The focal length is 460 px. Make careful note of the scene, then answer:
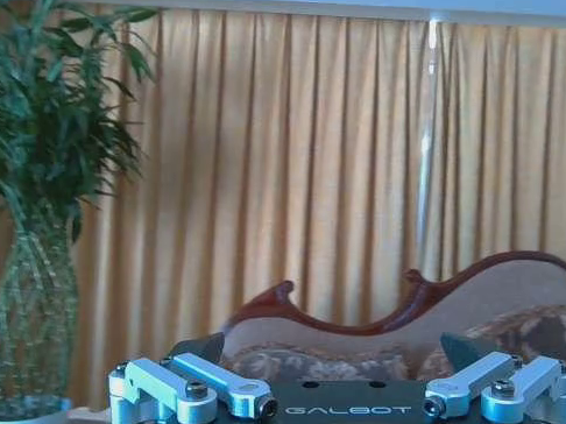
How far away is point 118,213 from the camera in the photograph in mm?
2624

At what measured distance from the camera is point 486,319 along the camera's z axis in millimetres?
1853

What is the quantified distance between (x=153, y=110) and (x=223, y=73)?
443 mm

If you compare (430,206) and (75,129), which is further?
(430,206)

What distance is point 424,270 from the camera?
2489 mm

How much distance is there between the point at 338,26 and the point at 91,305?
2.10 metres

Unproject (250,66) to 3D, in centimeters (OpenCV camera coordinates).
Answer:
(-17.7, -81.8, 265.0)

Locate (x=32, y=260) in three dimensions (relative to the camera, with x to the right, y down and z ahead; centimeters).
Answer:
(-100.7, 19.7, 189.0)

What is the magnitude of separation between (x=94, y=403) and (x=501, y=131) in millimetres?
2769

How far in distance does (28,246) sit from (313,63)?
1712mm

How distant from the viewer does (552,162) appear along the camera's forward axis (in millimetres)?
2549

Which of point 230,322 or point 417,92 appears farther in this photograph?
point 417,92

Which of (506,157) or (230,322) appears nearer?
(230,322)

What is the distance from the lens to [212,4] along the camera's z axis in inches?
103.02

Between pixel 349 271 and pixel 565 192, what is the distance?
4.319 feet

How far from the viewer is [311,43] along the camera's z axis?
2638mm

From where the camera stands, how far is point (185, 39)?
2679 mm

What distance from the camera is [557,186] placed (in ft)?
8.31

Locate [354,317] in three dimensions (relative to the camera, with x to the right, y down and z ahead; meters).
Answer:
(0.402, 0.590, 2.519)

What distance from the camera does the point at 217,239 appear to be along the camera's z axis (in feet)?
8.56

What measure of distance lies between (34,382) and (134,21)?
1605 mm
